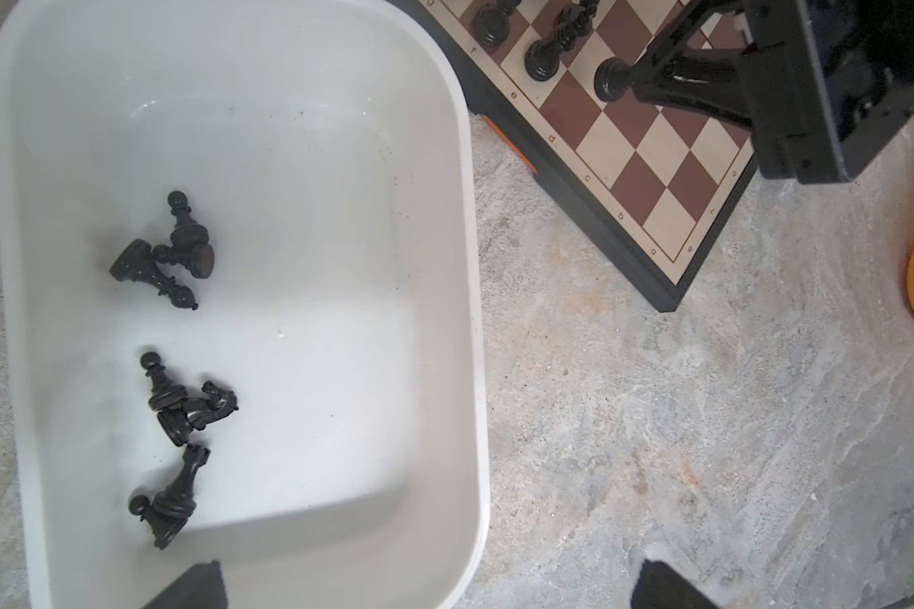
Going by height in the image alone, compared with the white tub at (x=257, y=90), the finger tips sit lower.
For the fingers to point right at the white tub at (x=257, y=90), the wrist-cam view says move up.
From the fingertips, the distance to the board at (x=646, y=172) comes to 27cm.
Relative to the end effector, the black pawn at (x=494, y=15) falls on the right.
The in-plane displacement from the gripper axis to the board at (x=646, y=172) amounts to 14cm right and 4cm up.
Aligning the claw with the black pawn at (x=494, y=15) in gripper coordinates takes 4cm right and 12cm up.
